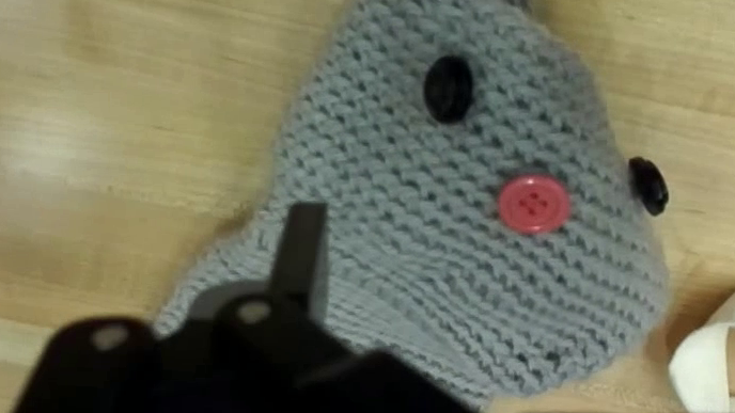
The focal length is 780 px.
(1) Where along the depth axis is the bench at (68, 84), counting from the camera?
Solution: Approx. 27.6 centimeters.
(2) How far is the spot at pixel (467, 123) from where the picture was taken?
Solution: Approx. 20.7 centimeters.
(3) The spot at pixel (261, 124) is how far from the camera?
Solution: Approx. 27.4 centimeters.
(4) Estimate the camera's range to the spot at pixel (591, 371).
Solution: Approx. 25.6 centimeters.
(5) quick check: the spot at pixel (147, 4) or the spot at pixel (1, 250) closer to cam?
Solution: The spot at pixel (147, 4).
